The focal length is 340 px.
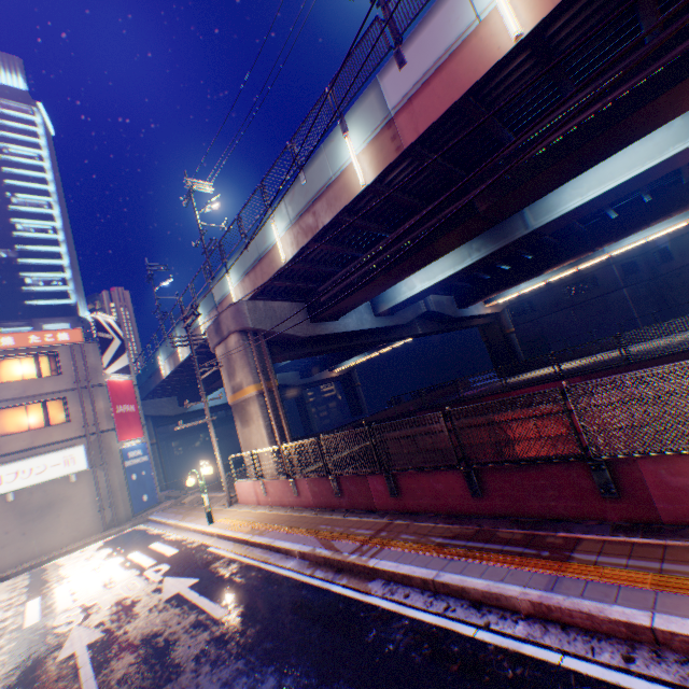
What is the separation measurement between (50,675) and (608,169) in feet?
71.7

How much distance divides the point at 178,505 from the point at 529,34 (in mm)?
25763

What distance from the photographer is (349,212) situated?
12.9 metres

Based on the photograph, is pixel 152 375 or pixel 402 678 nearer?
pixel 402 678

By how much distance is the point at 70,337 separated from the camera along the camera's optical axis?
22156 mm

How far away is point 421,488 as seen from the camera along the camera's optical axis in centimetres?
808

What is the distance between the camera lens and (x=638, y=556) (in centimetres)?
455

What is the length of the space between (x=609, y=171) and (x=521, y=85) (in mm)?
7310

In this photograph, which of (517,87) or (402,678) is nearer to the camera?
(402,678)

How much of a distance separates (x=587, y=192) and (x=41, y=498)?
30981mm

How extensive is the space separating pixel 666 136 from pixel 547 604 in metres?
16.0

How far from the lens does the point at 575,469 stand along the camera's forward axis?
18.8ft

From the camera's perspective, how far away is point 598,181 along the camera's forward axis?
13789 millimetres

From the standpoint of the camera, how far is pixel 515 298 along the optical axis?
47.2 meters

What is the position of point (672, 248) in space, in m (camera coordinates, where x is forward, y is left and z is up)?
(35.66, -33.93, 9.97)

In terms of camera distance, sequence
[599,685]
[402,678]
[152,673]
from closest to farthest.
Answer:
[599,685] → [402,678] → [152,673]

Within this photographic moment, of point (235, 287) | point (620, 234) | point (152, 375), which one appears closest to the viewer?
point (235, 287)

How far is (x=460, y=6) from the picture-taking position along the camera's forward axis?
325 inches

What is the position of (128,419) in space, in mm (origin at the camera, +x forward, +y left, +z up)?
(23953, 15008, -5202)

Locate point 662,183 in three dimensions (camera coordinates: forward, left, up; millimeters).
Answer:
(19906, -18382, 9300)

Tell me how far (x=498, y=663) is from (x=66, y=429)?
25047 mm

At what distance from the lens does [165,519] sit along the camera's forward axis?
1783 cm
